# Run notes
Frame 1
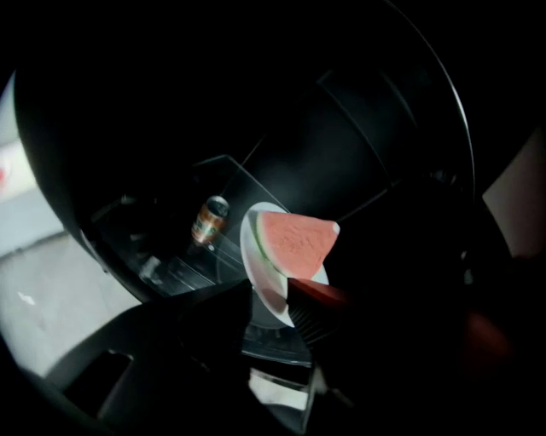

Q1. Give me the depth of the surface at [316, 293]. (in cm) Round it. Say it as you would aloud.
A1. six centimetres

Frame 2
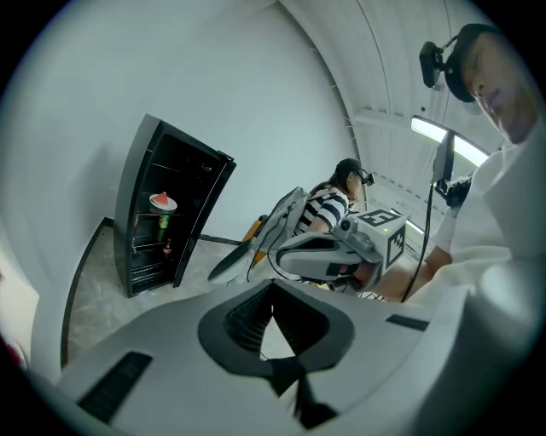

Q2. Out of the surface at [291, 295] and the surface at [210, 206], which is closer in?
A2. the surface at [291, 295]

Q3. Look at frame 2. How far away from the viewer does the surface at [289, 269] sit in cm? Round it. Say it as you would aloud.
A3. fifteen centimetres

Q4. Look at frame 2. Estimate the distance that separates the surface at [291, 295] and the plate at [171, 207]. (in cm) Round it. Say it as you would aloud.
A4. seventy-nine centimetres

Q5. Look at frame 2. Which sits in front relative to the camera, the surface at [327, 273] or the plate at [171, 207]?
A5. the surface at [327, 273]

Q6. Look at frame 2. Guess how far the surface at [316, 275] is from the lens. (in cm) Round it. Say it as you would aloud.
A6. fifteen centimetres

